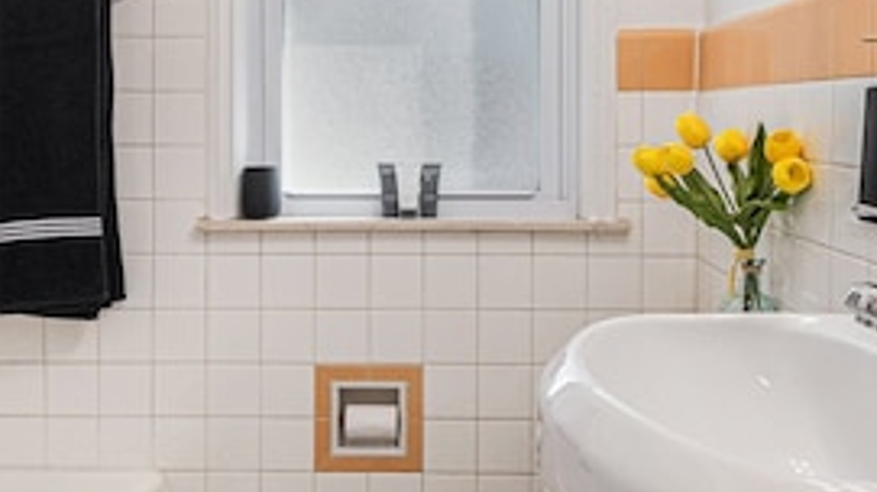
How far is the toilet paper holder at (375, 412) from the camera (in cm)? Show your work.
Edge pixels: (314, 417), (424, 417)
Physical size ≈ 22.5 cm
Apparent size = 424 - 314 = 110 px
Focal length ≈ 960 px
Depth = focal length * physical size / apparent size = 960 * 22.5 / 110 = 196.4 cm
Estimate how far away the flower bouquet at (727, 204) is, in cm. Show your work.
Edge pixels: (641, 143), (765, 309)
Physical size ≈ 32.6 cm
Apparent size = sqrt((765 - 641)^2 + (309 - 143)^2) = 207 px
Depth = focal length * physical size / apparent size = 960 * 32.6 / 207 = 151.2 cm
